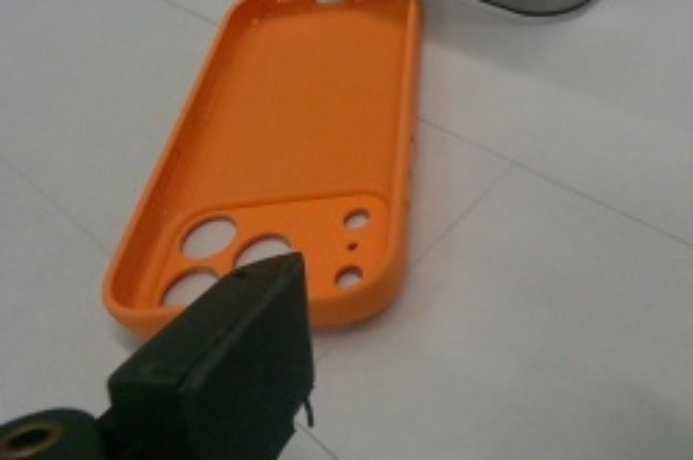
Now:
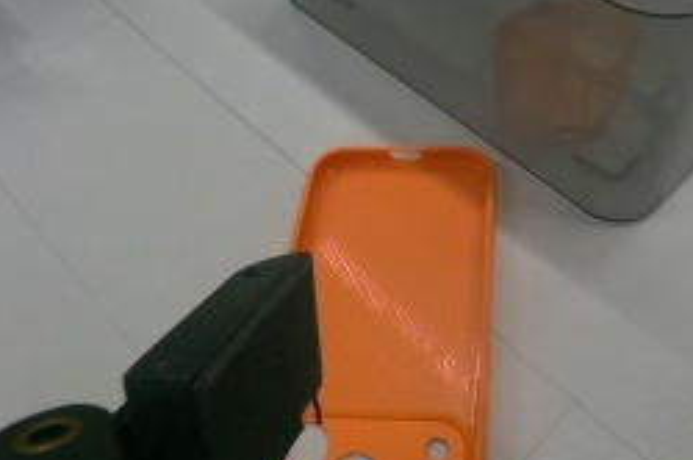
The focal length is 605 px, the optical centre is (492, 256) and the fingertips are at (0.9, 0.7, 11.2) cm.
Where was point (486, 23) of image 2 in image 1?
out of view
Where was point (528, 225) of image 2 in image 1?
[456, 33]
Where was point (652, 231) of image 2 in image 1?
[591, 20]
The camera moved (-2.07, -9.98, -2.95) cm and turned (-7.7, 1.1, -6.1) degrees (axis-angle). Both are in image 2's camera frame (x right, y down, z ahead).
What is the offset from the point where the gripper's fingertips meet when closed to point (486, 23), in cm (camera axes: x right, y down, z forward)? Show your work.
Match in image 1: out of view, so can't triangulate
Depth by eye ≈ 19.7 cm
Right of the camera = (x - centre x) * depth / focal length = (486 - 492) * 19.7 / 605 = -0.2 cm
Down from the camera = (y - centre y) * depth / focal length = (23 - 256) * 19.7 / 605 = -7.6 cm
From the fingertips = (right, down, depth) - fingertips = (-0.2, -7.6, 19.7) - (0.9, 0.7, 11.2) = (-1.1, -8.3, 8.5) cm
If I closed now, would that point be between the fingertips? no
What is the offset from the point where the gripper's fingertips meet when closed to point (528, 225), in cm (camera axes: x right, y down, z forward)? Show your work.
Match in image 1: (456, 33)
Lens distortion: small
Corrected for the turn = (456, 33) rotated by (7.7, -1.1, 6.1) degrees = (472, -68)
Disparity in y = -68 - 225 = -293 px
Pixels from centre = -68 - 256 = -324 px
Depth = (focal length * move down - pixels from centre * move ahead) / disparity = (605 * (-9.98) - (-324) * (-2.95)) / (-293) = (-6037.9 - 955.8) / (-293) = -6993.7 / (-293) = 23.9 cm
Right of the camera = (x - centre x) * depth / focal length = (528 - 492) * 23.9 / 605 = 1.4 cm
Down from the camera = (y - centre y) * depth / focal length = (225 - 256) * 23.9 / 605 = -1.2 cm
From the fingertips = (right, down, depth) - fingertips = (1.4, -1.2, 23.9) - (0.9, 0.7, 11.2) = (0.5, -1.9, 12.7) cm
If I closed now, would that point be between the fingertips? no
